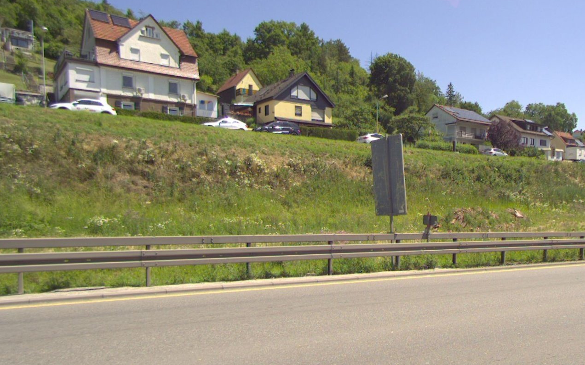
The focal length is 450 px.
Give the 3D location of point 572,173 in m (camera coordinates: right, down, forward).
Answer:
(31.49, -1.07, 47.62)

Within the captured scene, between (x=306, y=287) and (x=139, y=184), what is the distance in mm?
18292

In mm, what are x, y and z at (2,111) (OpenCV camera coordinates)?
(-14974, -3468, 26071)

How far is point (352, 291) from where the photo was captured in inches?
323

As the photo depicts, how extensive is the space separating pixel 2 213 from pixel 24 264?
1189cm

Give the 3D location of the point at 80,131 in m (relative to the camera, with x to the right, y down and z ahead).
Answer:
(-11.43, -2.62, 26.67)

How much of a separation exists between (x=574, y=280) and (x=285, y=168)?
22148mm

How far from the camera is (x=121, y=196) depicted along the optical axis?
22.7m

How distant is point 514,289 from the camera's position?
822 centimetres

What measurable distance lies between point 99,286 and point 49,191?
14.9m

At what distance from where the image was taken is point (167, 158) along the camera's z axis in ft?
89.2

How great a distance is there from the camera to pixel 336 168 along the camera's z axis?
3303 cm

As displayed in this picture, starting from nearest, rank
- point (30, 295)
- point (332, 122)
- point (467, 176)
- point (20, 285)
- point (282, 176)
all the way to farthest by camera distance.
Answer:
1. point (30, 295)
2. point (20, 285)
3. point (282, 176)
4. point (467, 176)
5. point (332, 122)

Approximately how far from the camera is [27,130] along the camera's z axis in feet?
78.8

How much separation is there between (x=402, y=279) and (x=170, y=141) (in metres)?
22.2

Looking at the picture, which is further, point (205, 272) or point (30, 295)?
point (205, 272)

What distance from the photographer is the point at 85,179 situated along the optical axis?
914 inches

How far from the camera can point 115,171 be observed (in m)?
24.6

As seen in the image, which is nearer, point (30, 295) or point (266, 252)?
point (30, 295)

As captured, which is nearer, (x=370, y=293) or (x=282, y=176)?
(x=370, y=293)

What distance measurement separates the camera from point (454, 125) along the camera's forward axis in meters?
76.5

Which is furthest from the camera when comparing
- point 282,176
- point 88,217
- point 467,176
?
point 467,176

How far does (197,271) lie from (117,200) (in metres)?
12.6
